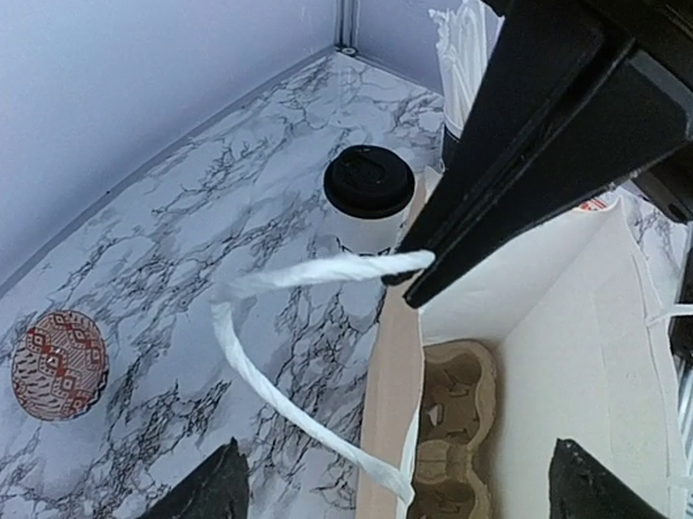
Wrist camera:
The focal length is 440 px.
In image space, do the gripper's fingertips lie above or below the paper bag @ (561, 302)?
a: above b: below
b: below
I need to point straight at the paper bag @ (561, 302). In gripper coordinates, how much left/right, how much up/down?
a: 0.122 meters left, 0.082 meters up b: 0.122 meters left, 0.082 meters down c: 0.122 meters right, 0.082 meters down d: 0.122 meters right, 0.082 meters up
c: 0.122 meters right, 0.082 meters down
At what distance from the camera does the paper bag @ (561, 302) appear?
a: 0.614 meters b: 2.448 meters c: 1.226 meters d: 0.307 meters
d: 0.307 meters
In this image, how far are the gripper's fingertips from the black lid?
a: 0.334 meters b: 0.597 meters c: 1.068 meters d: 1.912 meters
a: 0.334 meters
